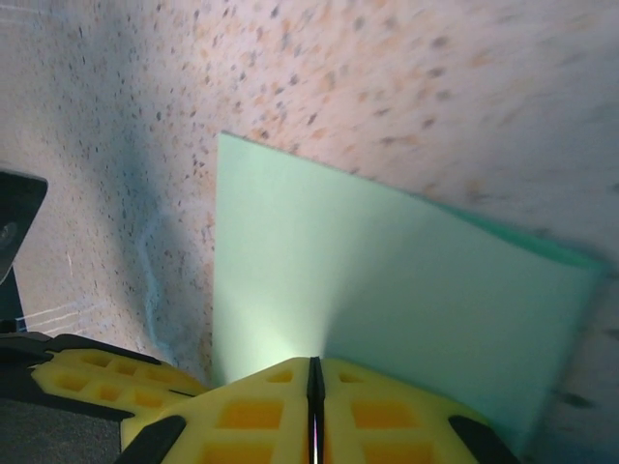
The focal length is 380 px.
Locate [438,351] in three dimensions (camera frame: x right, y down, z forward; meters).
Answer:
(0.024, 0.022, 0.071)

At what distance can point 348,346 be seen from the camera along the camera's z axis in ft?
0.29

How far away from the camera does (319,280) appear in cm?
9.0

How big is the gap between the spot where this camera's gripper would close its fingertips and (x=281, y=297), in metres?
0.02

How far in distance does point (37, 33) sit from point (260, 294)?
0.750 ft

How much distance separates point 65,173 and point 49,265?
0.14 m

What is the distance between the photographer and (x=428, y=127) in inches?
2.53

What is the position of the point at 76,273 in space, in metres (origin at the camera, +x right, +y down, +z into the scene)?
(-0.166, 0.026, 0.266)

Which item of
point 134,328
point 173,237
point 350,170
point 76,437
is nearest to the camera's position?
point 350,170

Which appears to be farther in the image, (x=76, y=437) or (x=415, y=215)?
(x=76, y=437)

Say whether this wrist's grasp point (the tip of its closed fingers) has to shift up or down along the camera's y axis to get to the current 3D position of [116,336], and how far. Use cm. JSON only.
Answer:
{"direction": "down", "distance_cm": 2.6}

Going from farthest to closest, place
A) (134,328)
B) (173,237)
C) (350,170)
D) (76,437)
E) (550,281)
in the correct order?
(134,328) → (173,237) → (76,437) → (350,170) → (550,281)

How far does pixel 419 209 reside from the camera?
0.07 m

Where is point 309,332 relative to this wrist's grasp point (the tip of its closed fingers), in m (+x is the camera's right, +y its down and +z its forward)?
(-0.002, -0.010, 0.003)

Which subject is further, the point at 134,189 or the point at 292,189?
the point at 134,189

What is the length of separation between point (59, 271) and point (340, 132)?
31.8 centimetres

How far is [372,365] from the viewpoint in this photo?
0.273ft

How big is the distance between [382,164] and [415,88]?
0.58 inches

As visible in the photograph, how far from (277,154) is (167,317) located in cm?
10.4

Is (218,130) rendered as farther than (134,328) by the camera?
No

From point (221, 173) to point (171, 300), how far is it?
0.231ft

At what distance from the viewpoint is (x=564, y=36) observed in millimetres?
49

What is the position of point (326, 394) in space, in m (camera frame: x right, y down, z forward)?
(0.003, 0.030, 0.070)

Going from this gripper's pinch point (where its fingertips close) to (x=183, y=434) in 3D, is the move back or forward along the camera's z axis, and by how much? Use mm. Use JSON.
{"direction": "back", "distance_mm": 35}

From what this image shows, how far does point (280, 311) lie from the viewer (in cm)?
10.4

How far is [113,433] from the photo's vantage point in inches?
4.11

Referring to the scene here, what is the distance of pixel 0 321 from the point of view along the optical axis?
533 mm
